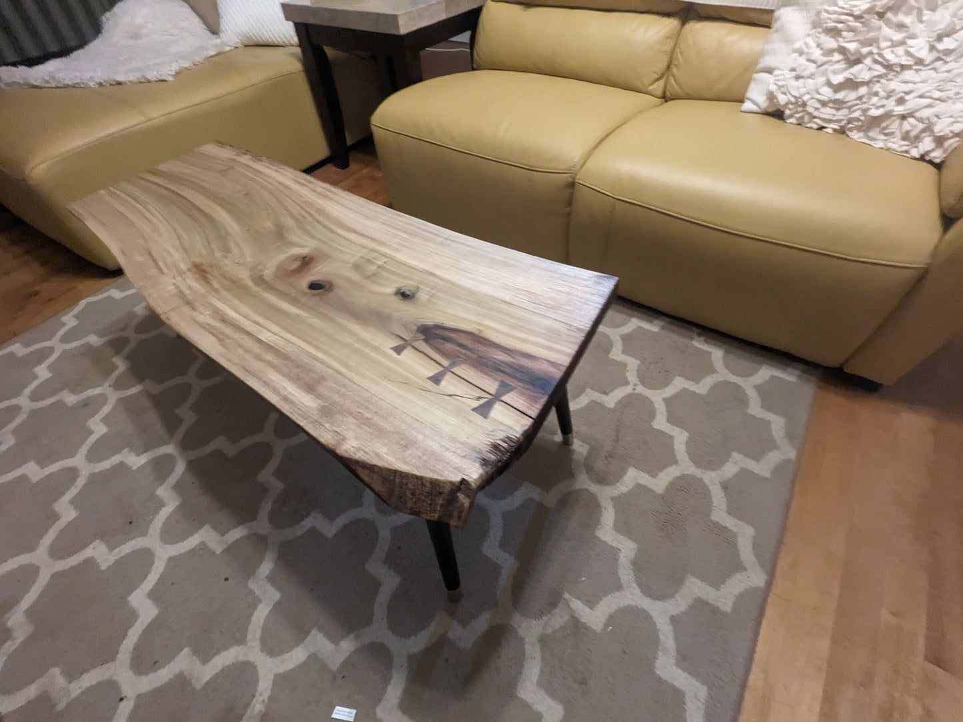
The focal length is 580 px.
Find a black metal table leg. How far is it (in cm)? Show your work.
Pixel: (324, 93)
Edge pixels: (300, 22), (345, 166)
Span in pixels = √((345 - 300)² + (166 - 22)²) = 151 px
Physical span ≈ 45.7 cm
Depth = focal length × physical span / span in pixels = 580 × 45.7 / 151 = 175.5 cm
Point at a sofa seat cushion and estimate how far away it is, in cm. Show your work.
Pixel: (755, 224)
Edge pixels: (576, 190), (928, 259)
Span in pixels = √((928 - 576)² + (259 - 190)²) = 359 px
Physical span ≈ 65.0 cm
Depth = focal length × physical span / span in pixels = 580 × 65.0 / 359 = 105.0 cm
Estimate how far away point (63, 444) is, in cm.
116.4
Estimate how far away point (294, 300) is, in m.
0.874
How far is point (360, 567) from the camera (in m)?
0.954
